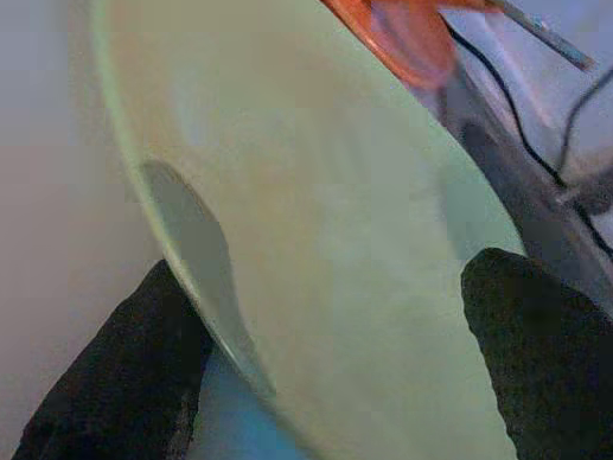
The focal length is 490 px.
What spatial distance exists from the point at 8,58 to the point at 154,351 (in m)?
0.081

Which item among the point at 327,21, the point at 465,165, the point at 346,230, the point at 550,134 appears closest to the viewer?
the point at 346,230

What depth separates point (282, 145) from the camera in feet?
0.514

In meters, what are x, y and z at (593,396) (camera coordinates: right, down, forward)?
(0.038, 0.022, 0.063)

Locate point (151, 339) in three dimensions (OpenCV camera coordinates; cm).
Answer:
(-2.3, 1.6, 6.9)

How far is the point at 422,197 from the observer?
228 millimetres

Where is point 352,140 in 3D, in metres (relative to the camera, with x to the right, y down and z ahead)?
(0.019, -0.037, 0.201)

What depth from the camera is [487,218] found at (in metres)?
0.245

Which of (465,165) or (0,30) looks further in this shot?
(465,165)

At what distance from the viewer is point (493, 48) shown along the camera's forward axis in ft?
1.666

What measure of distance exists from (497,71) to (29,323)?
53.8cm

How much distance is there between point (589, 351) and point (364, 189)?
0.431 ft

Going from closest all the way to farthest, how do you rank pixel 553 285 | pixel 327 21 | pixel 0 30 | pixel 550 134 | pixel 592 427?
pixel 592 427
pixel 553 285
pixel 0 30
pixel 327 21
pixel 550 134

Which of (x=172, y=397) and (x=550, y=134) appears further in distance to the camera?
(x=550, y=134)

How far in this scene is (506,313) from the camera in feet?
0.279

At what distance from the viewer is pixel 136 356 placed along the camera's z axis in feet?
0.217

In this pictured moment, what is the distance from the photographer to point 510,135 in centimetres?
51.2

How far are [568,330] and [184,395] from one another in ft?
0.195

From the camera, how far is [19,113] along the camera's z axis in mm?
102

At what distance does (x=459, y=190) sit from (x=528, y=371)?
0.179 metres

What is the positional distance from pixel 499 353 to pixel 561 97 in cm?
53.7

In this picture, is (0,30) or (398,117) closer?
(0,30)

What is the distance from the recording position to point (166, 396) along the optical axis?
0.069 m
